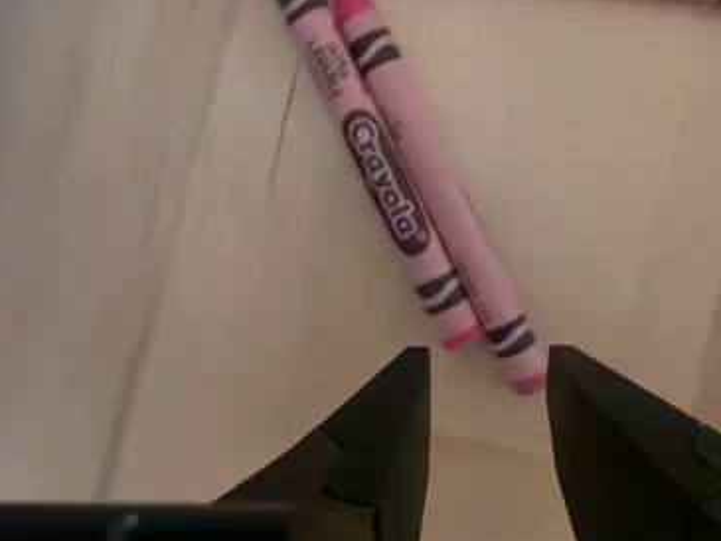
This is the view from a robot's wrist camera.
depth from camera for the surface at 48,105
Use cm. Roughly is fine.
13 cm
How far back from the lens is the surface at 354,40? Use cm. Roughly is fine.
12 cm
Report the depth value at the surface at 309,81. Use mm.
126 mm
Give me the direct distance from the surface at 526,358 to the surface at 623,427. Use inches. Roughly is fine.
2 in
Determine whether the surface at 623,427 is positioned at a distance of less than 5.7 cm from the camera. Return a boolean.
False
